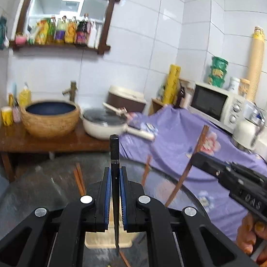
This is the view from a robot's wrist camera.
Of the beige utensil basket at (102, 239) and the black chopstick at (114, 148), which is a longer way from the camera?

the beige utensil basket

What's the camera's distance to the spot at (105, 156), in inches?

29.8 inches

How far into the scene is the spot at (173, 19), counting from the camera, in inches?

43.9 inches

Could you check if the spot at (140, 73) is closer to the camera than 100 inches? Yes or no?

yes

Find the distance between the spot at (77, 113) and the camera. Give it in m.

0.836 metres

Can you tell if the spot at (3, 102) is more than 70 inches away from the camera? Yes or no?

no

